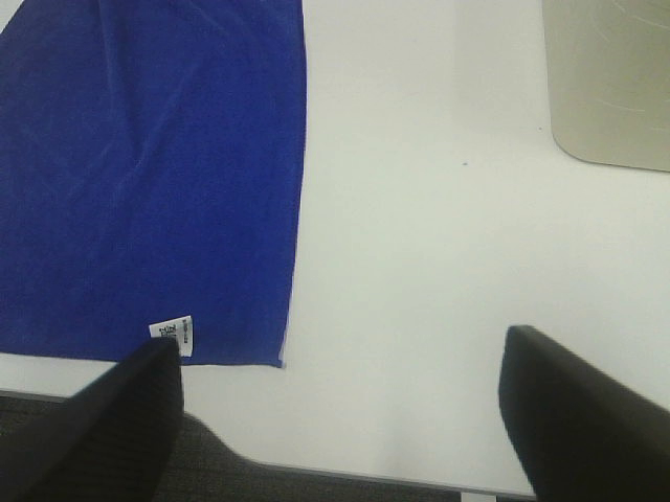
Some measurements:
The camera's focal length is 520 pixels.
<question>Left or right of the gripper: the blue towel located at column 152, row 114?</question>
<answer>left</answer>
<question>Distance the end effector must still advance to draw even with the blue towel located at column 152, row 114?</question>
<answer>36.8 centimetres</answer>
